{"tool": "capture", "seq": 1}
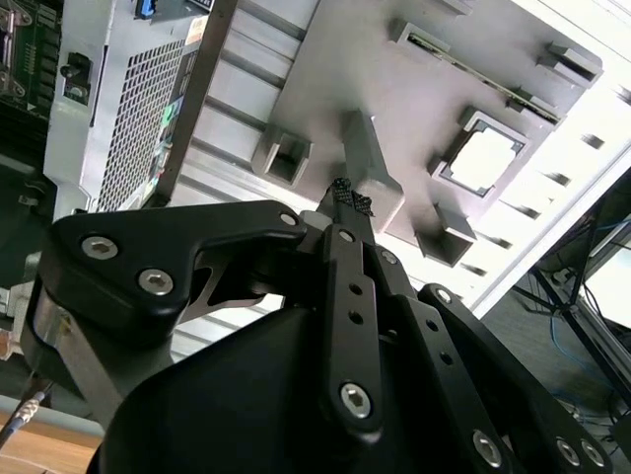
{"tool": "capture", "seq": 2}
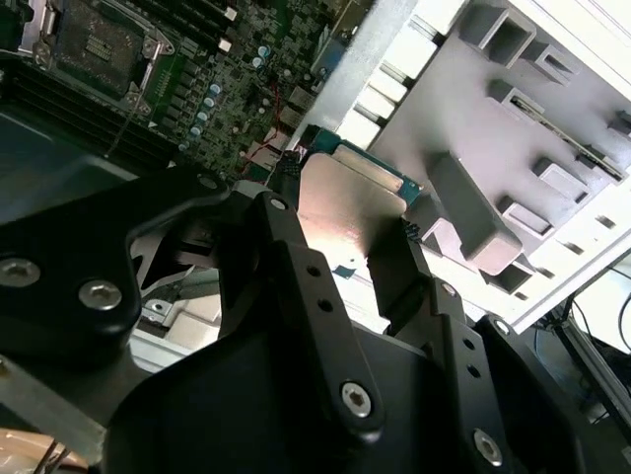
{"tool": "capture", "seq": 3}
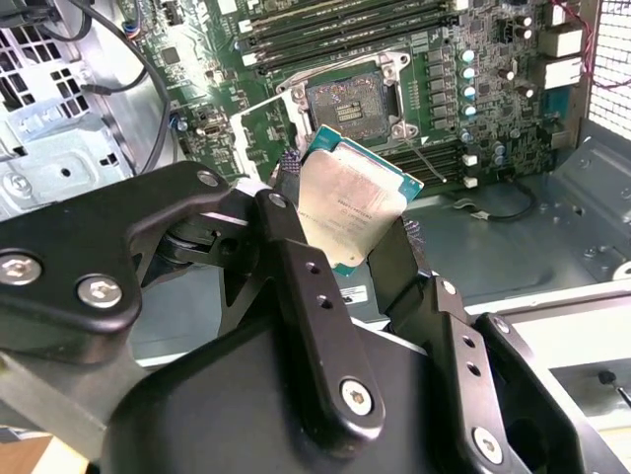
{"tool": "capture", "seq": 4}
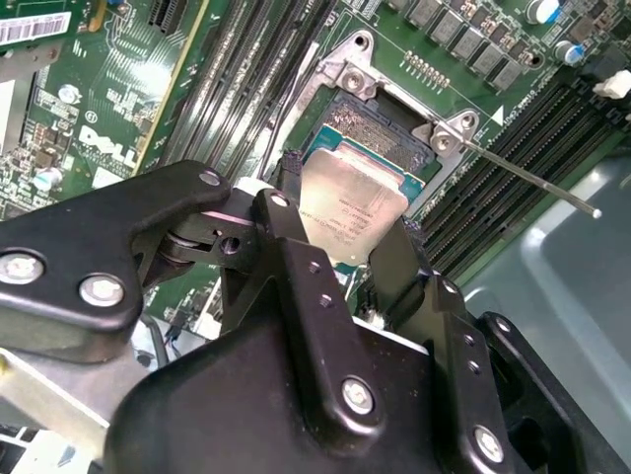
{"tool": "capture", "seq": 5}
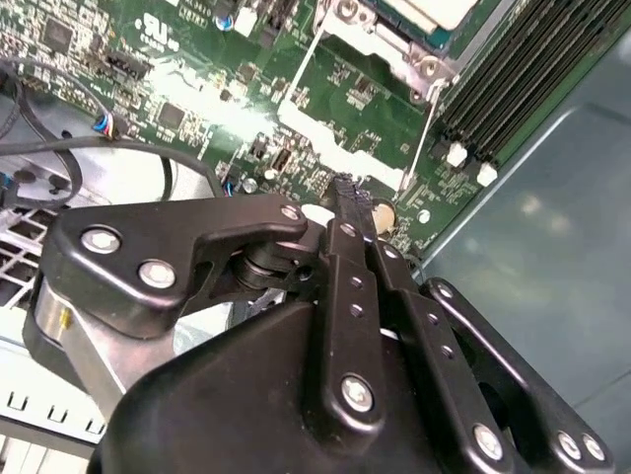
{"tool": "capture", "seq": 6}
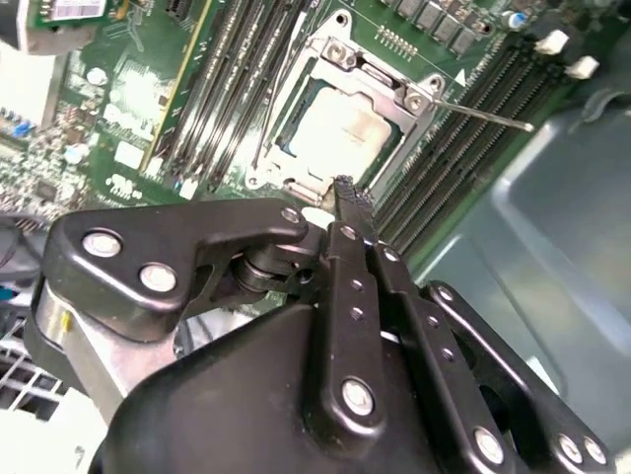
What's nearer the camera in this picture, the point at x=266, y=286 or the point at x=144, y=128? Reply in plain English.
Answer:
Checking the point at x=266, y=286 against the point at x=144, y=128, the one with less depth is the point at x=266, y=286.
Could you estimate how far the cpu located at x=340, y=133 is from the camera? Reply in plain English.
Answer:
The camera is separated from the cpu located at x=340, y=133 by 20.2 cm.
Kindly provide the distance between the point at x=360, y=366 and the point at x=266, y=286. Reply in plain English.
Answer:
As the crow flies, the point at x=360, y=366 to the point at x=266, y=286 is 4.8 cm.
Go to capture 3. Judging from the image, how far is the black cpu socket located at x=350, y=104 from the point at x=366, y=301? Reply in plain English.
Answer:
The black cpu socket located at x=350, y=104 and the point at x=366, y=301 sit about 15.3 cm from each other.
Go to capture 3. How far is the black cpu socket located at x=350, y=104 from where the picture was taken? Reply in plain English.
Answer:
The black cpu socket located at x=350, y=104 lies at roughly 30.6 cm from the camera.
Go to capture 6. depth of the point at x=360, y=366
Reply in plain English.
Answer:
Along the camera's viewing axis, the point at x=360, y=366 is 6.8 cm out.
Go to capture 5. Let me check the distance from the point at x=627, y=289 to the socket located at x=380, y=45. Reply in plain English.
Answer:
The 3D distance between the point at x=627, y=289 and the socket located at x=380, y=45 comes to 13.4 cm.
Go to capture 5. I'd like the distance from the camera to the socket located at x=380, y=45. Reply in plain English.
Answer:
Judging by eye, the socket located at x=380, y=45 is 17.4 cm from the camera.
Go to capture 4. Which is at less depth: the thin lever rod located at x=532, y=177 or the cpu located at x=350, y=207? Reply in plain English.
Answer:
Of the thin lever rod located at x=532, y=177 and the cpu located at x=350, y=207, the shallower in depth is the thin lever rod.
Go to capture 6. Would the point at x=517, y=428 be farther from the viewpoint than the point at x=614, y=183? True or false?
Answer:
False
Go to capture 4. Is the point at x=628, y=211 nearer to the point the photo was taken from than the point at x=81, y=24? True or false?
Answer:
False
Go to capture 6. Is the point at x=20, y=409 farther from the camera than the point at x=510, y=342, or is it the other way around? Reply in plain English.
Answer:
Between the point at x=20, y=409 and the point at x=510, y=342, the object deeper in the scene is the point at x=20, y=409.
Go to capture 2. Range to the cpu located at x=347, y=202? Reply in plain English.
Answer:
The z-distance from the camera to the cpu located at x=347, y=202 is 14.5 cm.
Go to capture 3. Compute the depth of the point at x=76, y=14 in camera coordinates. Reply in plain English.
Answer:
The distance between the lens and the point at x=76, y=14 is 28.9 cm.
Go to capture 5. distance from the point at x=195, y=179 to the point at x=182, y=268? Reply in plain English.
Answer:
The segment joining the point at x=195, y=179 and the point at x=182, y=268 has a length of 16.7 cm.
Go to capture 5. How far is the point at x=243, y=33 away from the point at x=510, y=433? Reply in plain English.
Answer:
The point at x=243, y=33 and the point at x=510, y=433 sit about 16.6 cm from each other.
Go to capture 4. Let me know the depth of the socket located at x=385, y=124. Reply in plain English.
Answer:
Along the camera's viewing axis, the socket located at x=385, y=124 is 16.5 cm out.
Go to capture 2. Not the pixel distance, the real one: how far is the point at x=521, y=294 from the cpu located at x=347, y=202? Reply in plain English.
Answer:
Straight-line distance, the point at x=521, y=294 to the cpu located at x=347, y=202: 40.4 cm.
